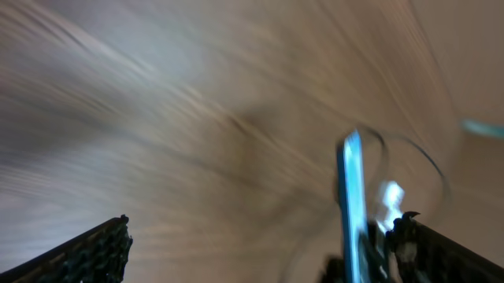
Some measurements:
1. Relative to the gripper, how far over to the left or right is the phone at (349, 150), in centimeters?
right by 8.5 cm
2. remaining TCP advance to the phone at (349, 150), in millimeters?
128 mm
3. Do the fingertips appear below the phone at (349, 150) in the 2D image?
yes
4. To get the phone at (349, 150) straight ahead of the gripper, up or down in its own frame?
down
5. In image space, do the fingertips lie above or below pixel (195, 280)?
above
